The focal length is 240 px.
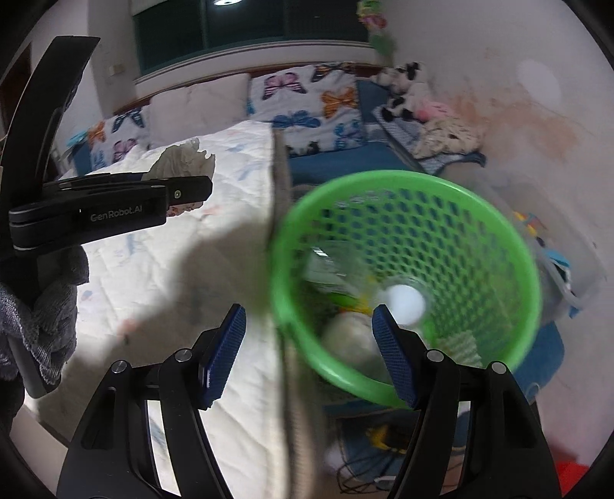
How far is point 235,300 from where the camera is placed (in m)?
0.200

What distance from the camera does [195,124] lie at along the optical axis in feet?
3.190

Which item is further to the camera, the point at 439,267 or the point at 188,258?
the point at 439,267

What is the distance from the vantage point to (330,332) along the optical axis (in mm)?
283

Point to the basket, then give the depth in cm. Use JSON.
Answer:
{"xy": [495, 227], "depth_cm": 21.4}

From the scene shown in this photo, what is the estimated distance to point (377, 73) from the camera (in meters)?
1.080

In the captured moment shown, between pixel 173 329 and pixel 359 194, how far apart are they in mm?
257

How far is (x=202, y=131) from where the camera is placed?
3.245ft

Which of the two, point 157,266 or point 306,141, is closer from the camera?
point 157,266

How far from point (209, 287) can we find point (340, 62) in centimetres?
126.0

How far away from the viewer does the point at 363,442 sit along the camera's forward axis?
32.8 centimetres

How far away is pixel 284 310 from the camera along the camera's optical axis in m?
0.164

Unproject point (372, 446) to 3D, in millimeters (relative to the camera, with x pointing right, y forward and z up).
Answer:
(120, 318, -376)

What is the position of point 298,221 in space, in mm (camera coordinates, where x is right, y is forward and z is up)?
(-10, 234, 26)

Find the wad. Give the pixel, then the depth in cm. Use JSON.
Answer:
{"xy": [180, 161], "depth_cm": 13.9}

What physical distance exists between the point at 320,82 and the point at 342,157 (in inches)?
16.11

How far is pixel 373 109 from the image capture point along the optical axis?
113.7cm

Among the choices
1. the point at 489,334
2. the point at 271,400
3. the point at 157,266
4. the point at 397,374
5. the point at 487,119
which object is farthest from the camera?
the point at 487,119

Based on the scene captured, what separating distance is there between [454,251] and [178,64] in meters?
2.210
